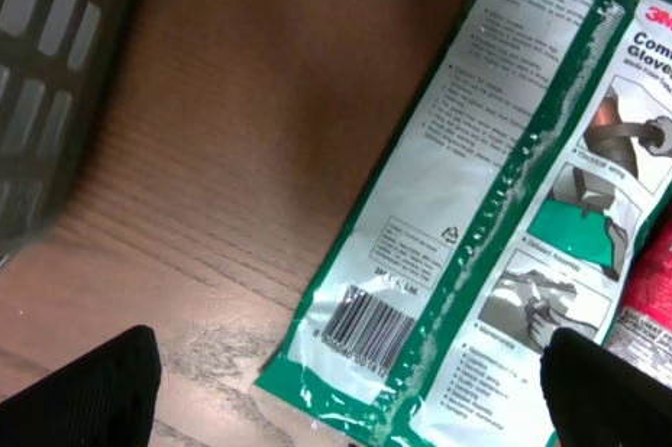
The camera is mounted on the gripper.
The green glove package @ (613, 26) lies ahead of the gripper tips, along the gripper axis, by 16.3 cm.
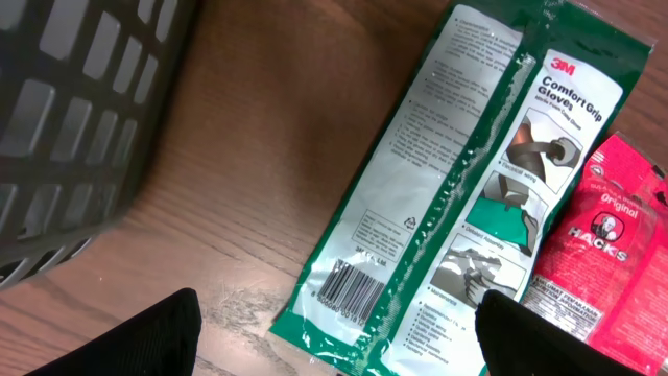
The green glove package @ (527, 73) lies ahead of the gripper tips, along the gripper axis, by 16.3 cm.
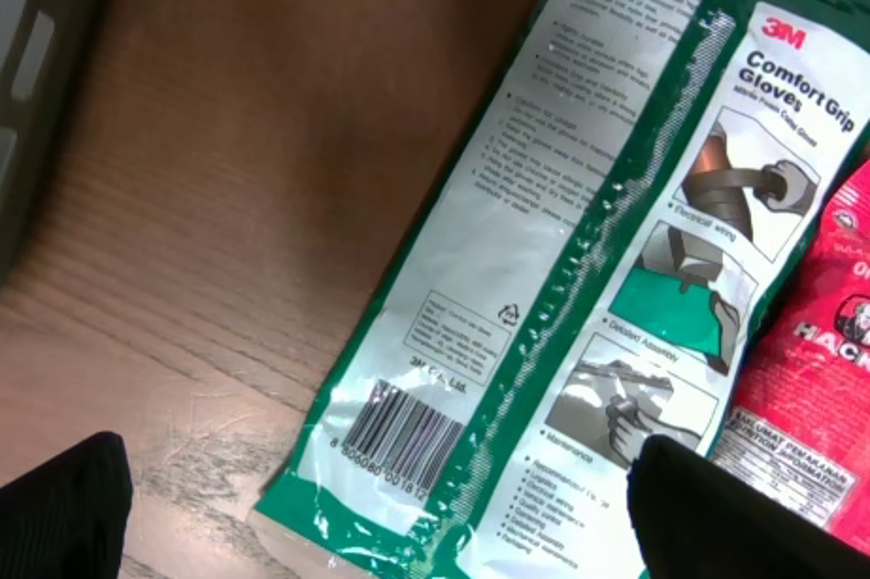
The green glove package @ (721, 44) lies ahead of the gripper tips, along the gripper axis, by 16.4 cm.
